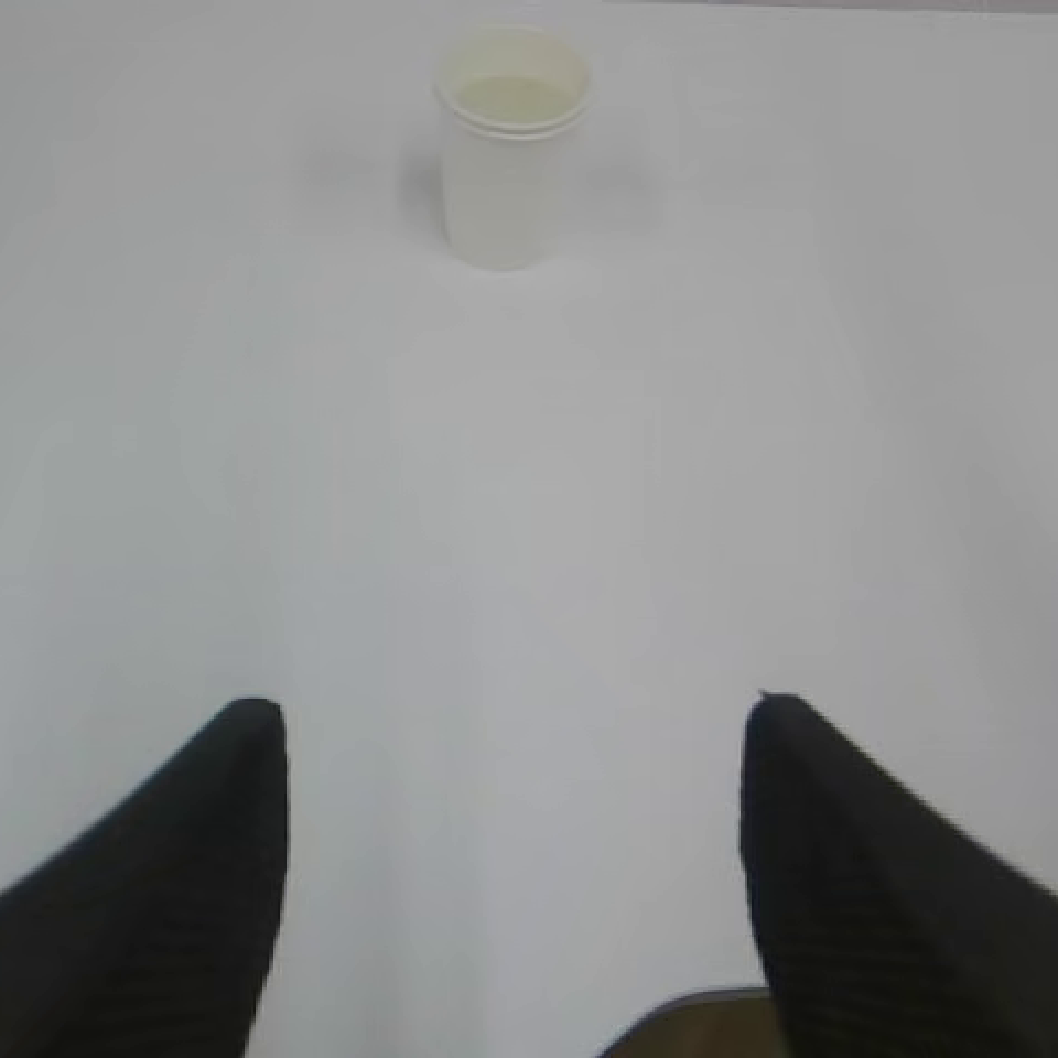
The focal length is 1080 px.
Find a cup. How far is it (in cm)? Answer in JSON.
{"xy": [512, 87], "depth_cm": 49.6}
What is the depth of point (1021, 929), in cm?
7.4
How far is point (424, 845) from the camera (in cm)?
35.7
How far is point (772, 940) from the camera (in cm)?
10.4
